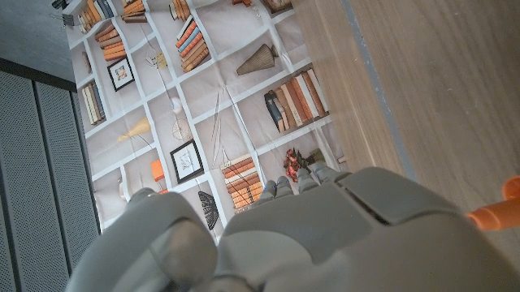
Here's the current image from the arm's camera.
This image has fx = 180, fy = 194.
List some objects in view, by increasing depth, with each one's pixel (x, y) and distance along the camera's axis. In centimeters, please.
1. bookshelf print backdrop: [253, 51], 58.4 cm
2. orange plastic object: [158, 173], 62.0 cm

